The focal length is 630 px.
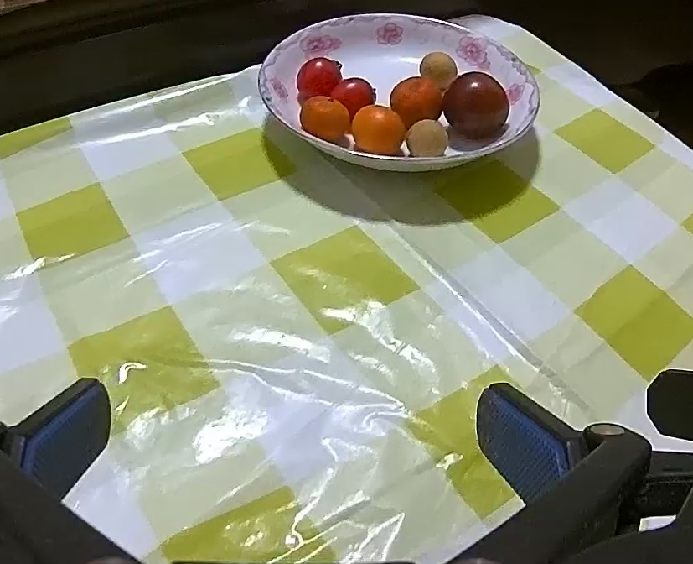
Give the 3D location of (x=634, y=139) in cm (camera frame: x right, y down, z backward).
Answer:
(20.7, -9.7, -40.3)

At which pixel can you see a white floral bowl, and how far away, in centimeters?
(489, 49), 42.3 centimeters

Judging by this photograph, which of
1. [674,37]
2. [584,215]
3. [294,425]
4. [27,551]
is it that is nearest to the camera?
[27,551]

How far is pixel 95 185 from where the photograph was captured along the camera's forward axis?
0.353 metres

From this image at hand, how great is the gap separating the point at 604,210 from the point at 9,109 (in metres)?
0.399

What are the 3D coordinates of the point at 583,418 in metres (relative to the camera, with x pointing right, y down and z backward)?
(0.106, 0.061, -0.261)

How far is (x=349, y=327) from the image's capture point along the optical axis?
29.5 cm

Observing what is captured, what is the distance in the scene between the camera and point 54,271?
30.3 cm

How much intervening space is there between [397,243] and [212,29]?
8.62 inches

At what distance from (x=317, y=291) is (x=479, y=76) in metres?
0.175

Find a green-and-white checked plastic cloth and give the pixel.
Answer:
(204, 283)

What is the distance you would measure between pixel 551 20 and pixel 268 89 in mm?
343

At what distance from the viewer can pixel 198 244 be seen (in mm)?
326

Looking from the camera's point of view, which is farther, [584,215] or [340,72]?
[340,72]

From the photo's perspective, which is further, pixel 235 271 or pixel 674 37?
pixel 674 37

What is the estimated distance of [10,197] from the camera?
0.339 meters

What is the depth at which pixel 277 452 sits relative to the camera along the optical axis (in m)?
0.247

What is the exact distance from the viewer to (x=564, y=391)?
271 mm

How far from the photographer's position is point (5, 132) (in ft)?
1.262

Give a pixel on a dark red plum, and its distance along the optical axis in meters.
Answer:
[474, 104], 0.365 meters
